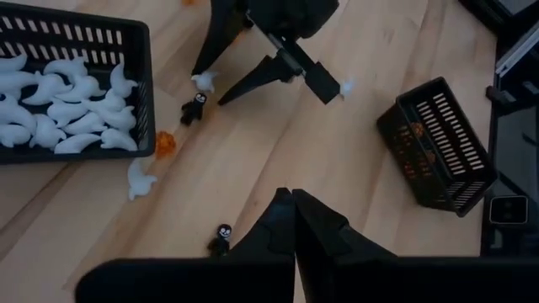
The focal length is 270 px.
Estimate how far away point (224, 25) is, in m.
0.248
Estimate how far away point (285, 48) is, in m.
0.248
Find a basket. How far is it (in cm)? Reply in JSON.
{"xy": [429, 135], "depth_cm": 39.8}
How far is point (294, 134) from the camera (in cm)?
31.3
